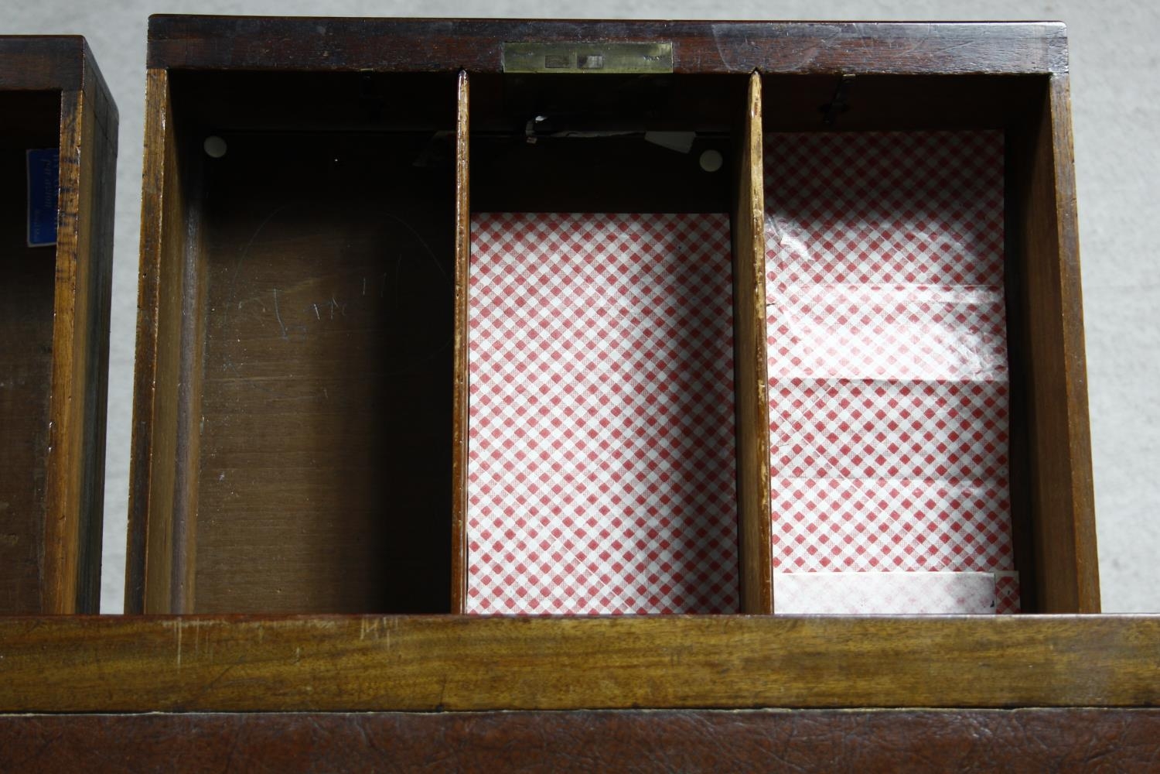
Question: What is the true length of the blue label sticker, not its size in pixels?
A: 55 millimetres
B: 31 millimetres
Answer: A

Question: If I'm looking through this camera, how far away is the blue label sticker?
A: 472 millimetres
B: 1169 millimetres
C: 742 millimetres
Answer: B

